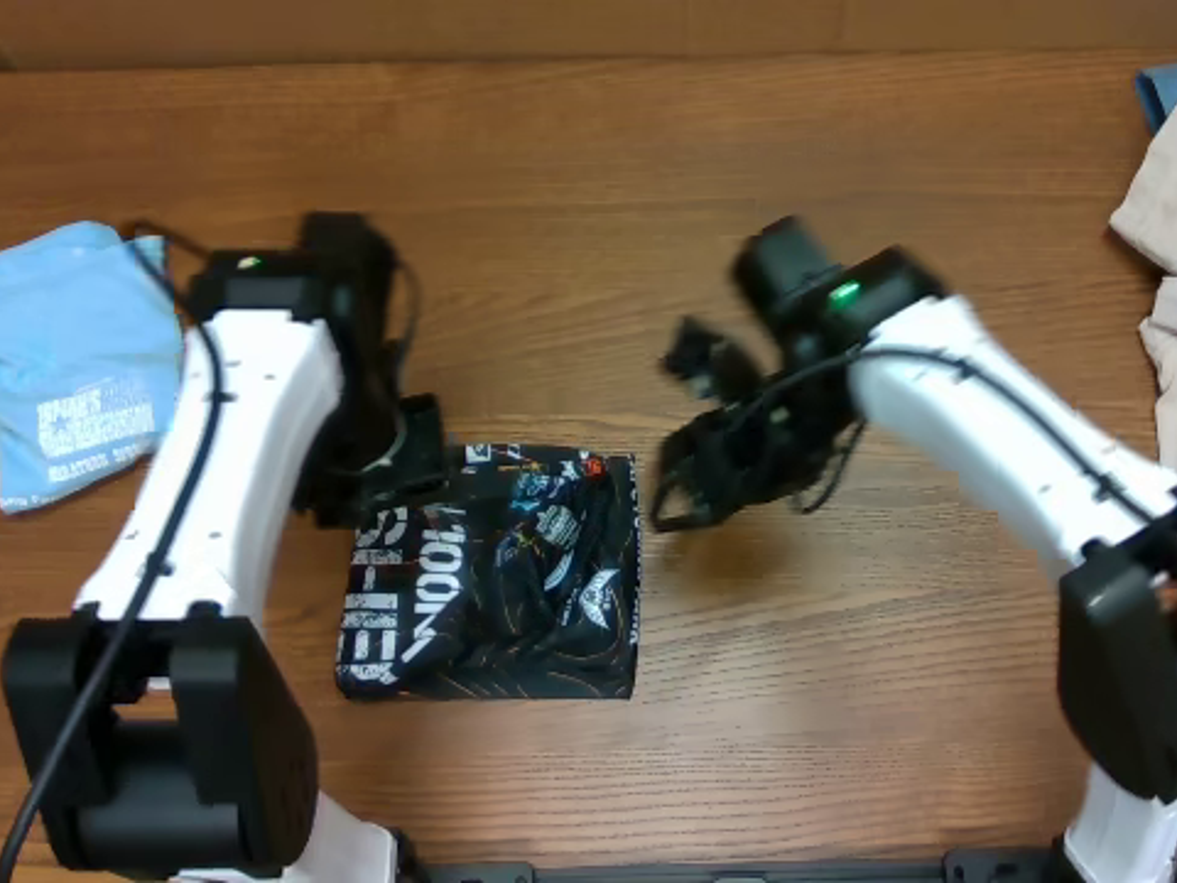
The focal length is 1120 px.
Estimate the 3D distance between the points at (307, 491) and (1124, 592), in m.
0.49
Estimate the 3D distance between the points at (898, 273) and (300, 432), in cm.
32.4
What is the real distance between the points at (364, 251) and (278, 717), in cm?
31.7
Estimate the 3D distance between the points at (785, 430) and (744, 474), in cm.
4.0
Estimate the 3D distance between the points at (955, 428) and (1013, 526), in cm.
5.4
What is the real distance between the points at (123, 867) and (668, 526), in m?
0.41
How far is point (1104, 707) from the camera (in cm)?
48.7
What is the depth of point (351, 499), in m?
0.71
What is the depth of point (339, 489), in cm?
71.3
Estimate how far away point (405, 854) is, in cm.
70.2
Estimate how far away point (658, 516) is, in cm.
78.4
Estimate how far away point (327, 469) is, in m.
0.70
